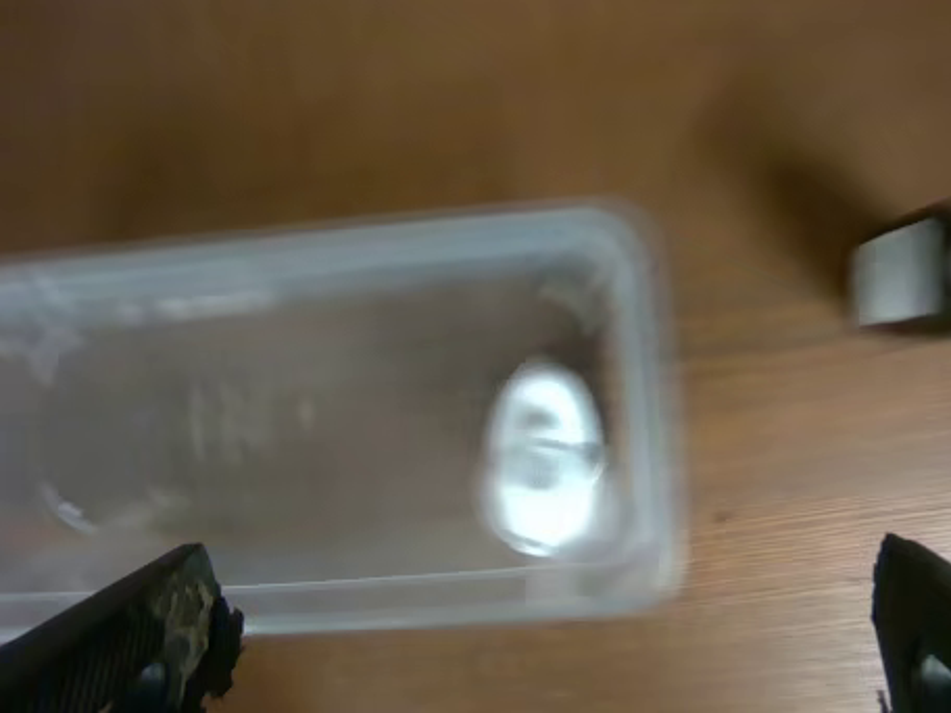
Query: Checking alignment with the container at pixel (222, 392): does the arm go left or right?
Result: Left
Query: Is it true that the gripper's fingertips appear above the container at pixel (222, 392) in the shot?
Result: No
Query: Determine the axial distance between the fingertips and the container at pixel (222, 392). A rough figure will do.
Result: About 22 centimeters
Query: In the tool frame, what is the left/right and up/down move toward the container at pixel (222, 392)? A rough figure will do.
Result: 15 centimeters to the left and 9 centimeters down
